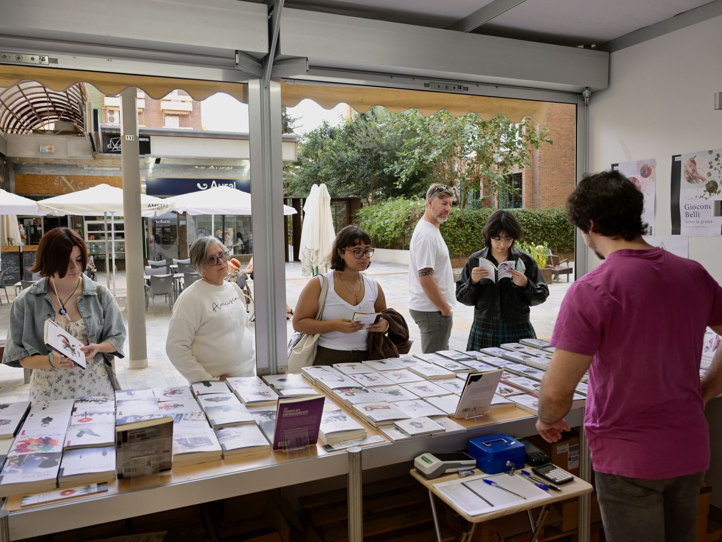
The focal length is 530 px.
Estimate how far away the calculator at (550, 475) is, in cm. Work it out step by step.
Edges: (532, 468), (573, 477)
Physical size ≈ 16.2 cm
Size in the image = √((573 − 532)² + (477 − 468)²) = 42 px
Depth = focal length × physical size / size in the image = 530 × 16.2 / 42 = 204.4 cm
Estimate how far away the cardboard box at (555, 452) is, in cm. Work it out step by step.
Edges: (527, 438), (580, 438)
Physical size ≈ 25.1 cm
Size in the image = 580 − 527 = 53 px
Depth = focal length × physical size / size in the image = 530 × 25.1 / 53 = 251.0 cm
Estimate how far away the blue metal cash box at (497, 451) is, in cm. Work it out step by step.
Edges: (468, 453), (525, 453)
Physical size ≈ 22.0 cm
Size in the image = 525 − 468 = 57 px
Depth = focal length × physical size / size in the image = 530 × 22.0 / 57 = 204.6 cm
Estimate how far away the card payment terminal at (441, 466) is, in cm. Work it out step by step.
Edges: (414, 466), (476, 464)
Physical size ≈ 23.7 cm
Size in the image = √((476 − 414)² + (466 − 464)²) = 62 px
Depth = focal length × physical size / size in the image = 530 × 23.7 / 62 = 202.6 cm
